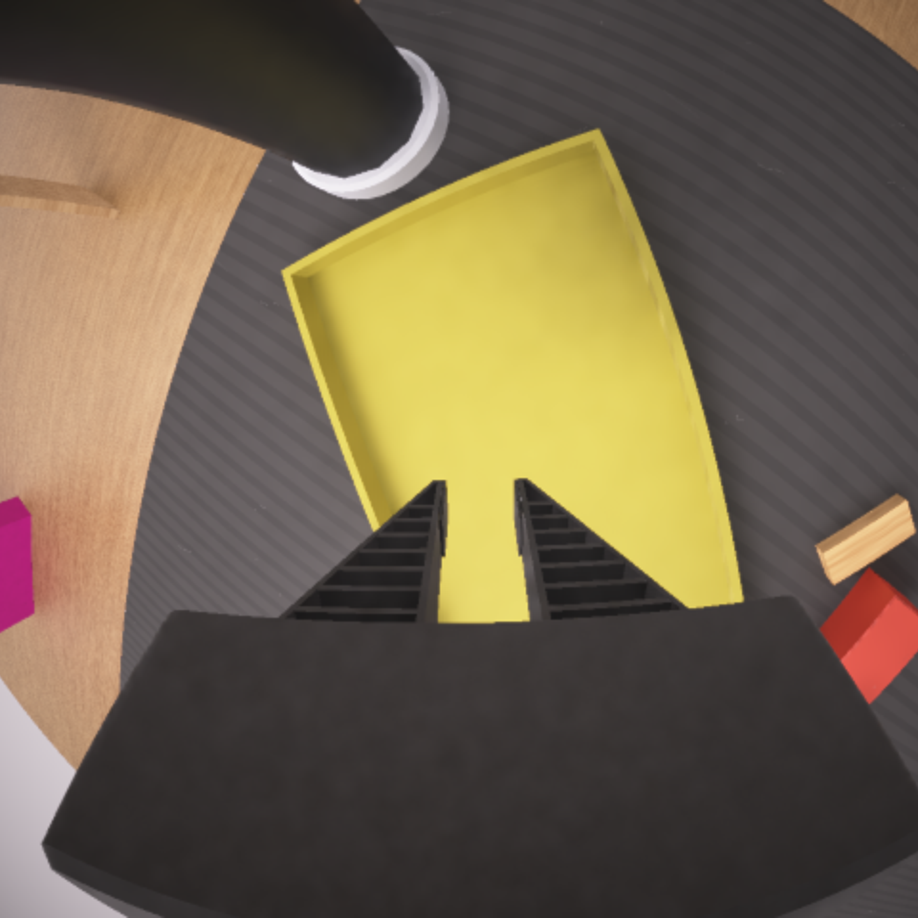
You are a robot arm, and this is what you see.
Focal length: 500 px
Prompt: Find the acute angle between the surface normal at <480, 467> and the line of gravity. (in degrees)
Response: 0

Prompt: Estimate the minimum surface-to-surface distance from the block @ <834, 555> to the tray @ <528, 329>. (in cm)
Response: 4.9

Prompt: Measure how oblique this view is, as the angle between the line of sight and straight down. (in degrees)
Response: 21

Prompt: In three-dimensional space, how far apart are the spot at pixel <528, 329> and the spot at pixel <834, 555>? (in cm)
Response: 19.7

